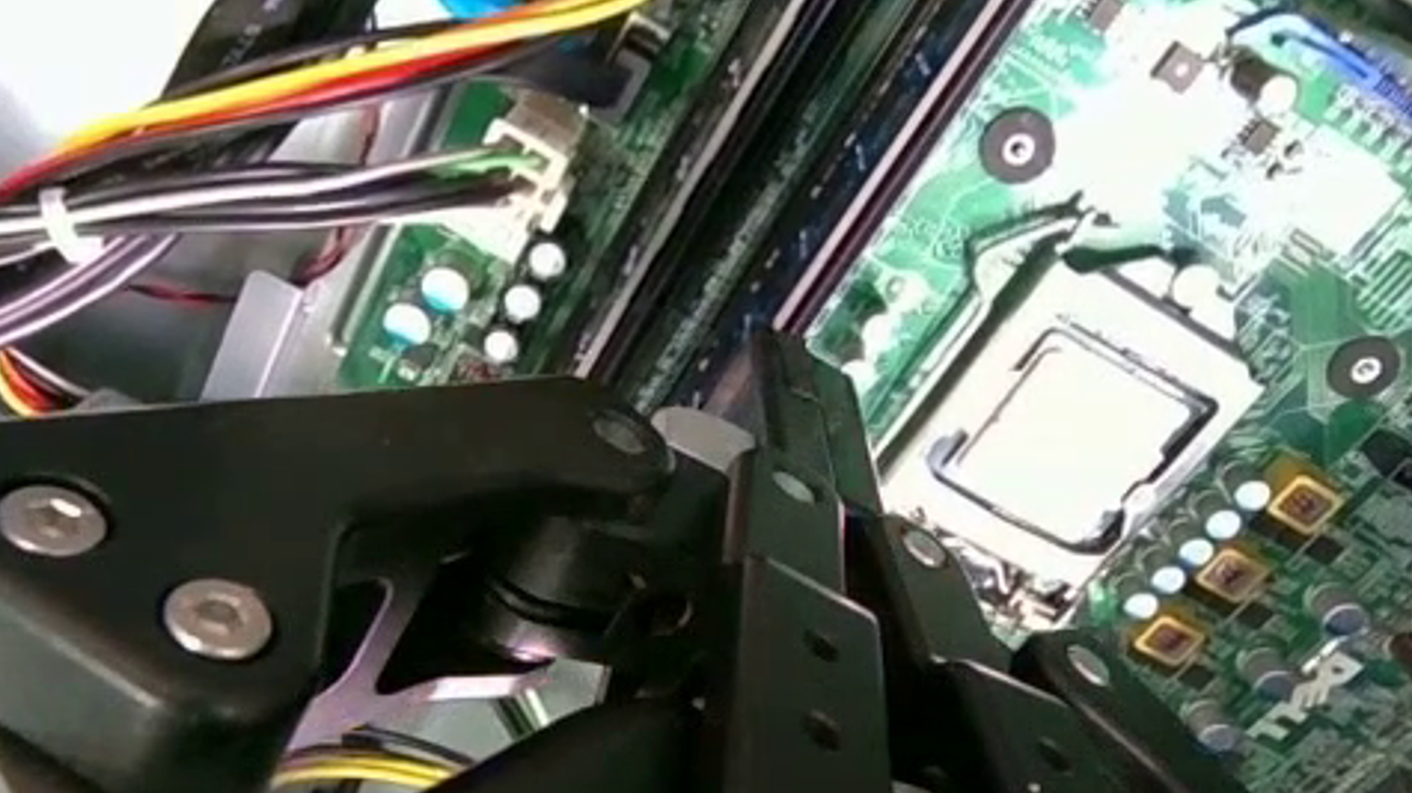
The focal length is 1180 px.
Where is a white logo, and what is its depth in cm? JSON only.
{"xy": [1336, 669], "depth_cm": 23.9}
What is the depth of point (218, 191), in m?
0.142
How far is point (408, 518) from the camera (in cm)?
9.2
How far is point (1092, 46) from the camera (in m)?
0.178
